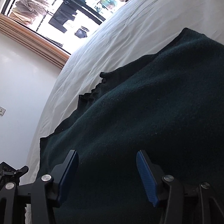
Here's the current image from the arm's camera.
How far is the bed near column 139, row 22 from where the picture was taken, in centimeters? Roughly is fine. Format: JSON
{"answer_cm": 38}
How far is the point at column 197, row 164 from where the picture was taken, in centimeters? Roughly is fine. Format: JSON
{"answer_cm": 9}
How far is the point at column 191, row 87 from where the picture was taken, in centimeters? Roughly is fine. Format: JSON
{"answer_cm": 12}
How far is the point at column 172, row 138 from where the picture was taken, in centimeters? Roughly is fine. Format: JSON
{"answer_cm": 11}
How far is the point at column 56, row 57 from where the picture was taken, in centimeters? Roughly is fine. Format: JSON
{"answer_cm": 210}
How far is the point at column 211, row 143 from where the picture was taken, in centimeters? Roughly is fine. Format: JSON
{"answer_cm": 8}
